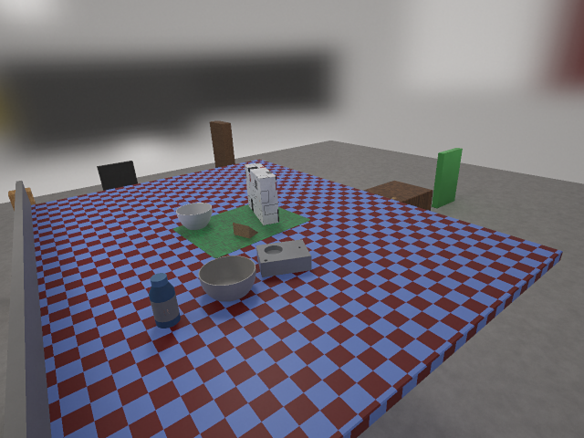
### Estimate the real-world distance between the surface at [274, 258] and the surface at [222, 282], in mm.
133

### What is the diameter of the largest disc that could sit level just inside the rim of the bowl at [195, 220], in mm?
107

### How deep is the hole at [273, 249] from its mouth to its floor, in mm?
13

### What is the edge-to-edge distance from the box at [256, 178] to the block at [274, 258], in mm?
207

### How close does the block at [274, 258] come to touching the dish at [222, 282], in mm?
20

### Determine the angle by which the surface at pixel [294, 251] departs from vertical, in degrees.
90

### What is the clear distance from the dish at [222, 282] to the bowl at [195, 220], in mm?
286

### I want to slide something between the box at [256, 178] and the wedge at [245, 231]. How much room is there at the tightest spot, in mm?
50

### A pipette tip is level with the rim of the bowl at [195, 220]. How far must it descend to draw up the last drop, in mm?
55

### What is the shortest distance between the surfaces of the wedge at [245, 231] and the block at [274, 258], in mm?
126

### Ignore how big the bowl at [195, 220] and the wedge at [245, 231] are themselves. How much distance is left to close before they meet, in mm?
100

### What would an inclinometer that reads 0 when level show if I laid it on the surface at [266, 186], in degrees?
90

